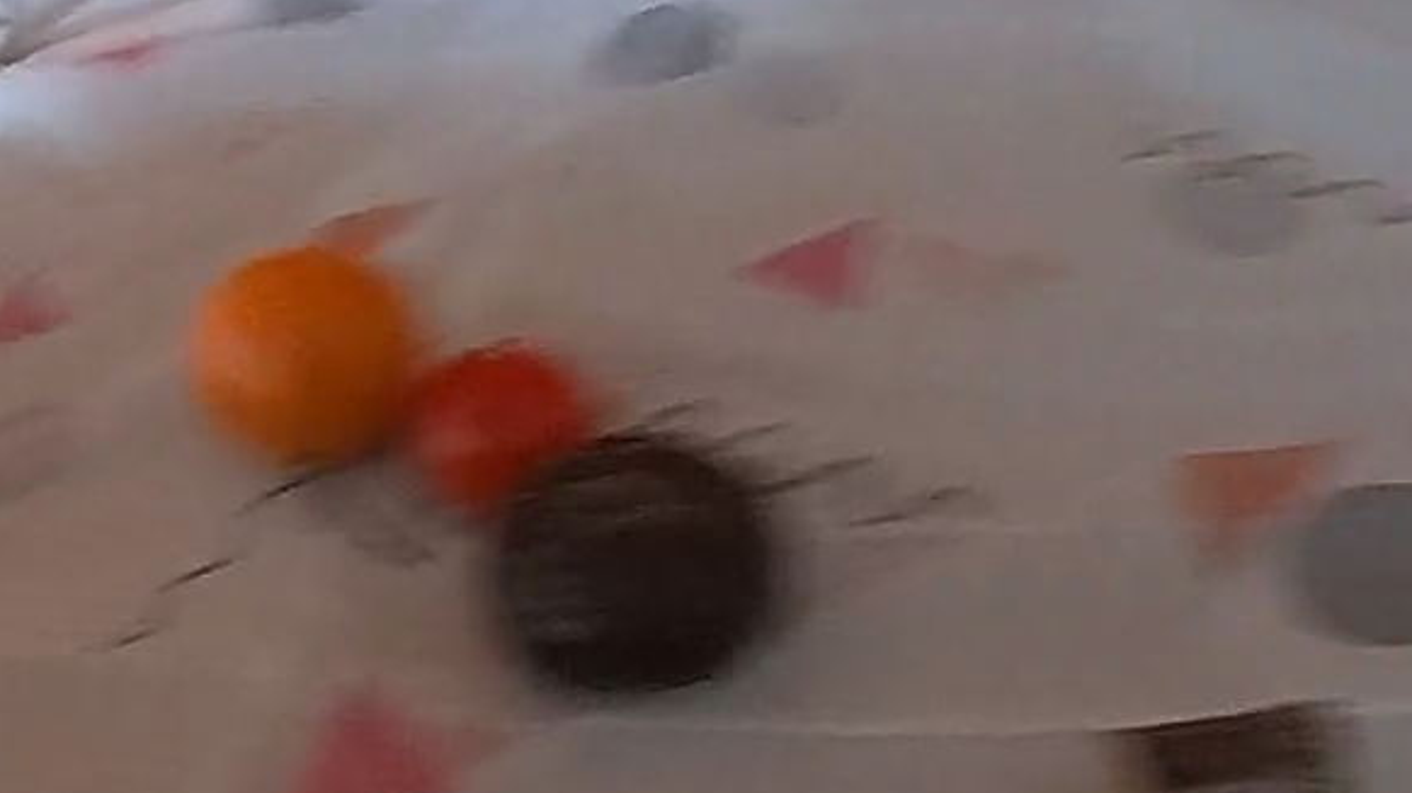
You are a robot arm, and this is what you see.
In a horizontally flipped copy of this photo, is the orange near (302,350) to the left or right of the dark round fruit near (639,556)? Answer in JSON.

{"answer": "right"}

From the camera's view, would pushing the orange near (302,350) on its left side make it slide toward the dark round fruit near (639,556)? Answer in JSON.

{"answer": "yes"}

